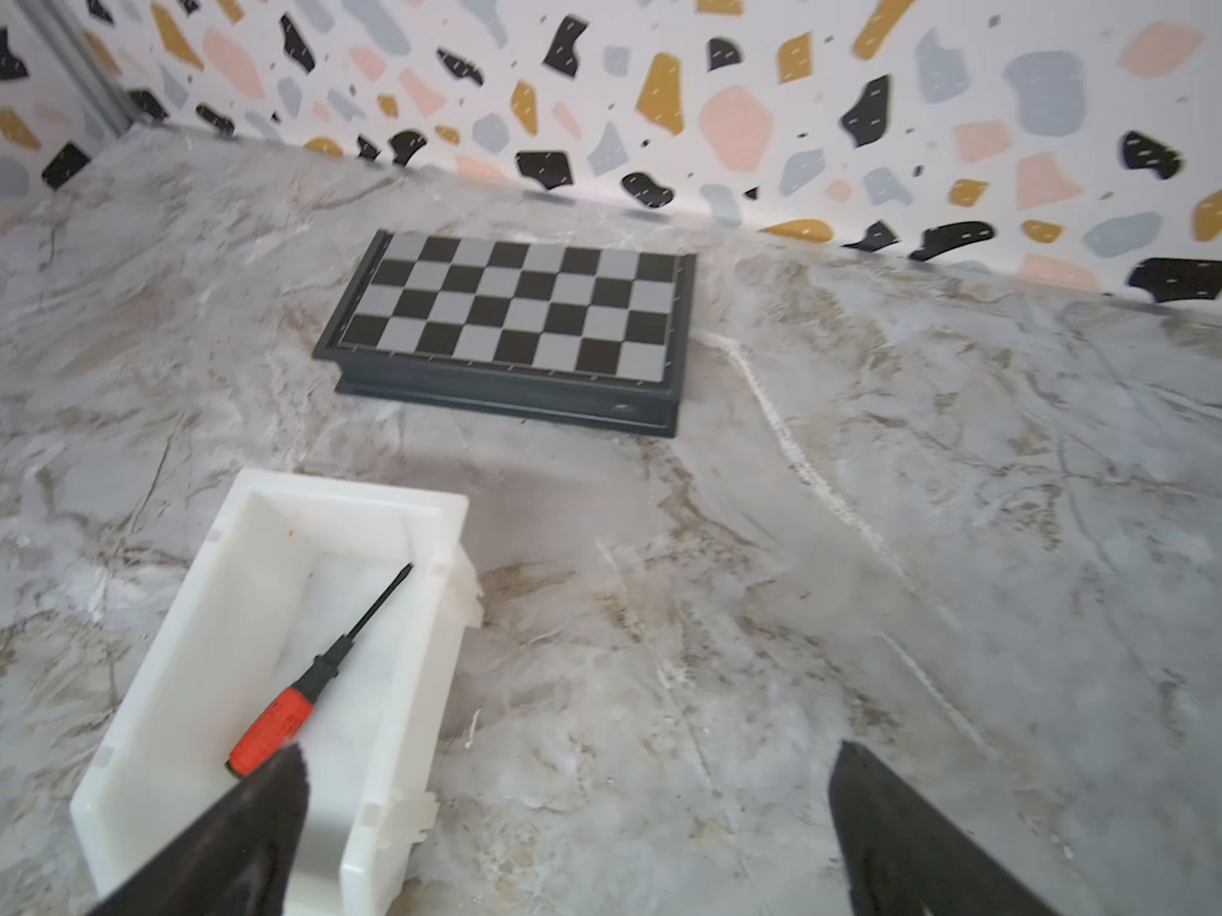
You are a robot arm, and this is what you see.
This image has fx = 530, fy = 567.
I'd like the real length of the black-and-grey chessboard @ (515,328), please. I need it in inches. 9.5 inches
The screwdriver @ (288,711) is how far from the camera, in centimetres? 26.7 centimetres
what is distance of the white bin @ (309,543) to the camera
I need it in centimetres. 31.0 centimetres
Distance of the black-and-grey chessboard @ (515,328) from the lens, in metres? 0.357 metres
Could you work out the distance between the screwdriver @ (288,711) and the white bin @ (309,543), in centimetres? 8.5 centimetres
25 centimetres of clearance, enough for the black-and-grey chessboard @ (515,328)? yes
